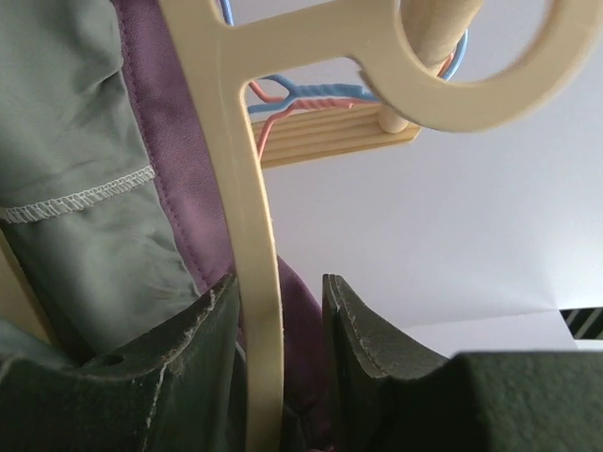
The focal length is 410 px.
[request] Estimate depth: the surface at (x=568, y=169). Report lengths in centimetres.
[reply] 62.9 centimetres
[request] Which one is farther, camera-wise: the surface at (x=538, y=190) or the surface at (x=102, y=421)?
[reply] the surface at (x=538, y=190)
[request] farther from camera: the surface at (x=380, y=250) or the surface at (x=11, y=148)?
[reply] the surface at (x=380, y=250)
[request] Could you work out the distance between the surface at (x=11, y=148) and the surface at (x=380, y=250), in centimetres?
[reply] 69.2 centimetres
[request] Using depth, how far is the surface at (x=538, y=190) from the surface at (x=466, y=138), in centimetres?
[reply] 18.0 centimetres
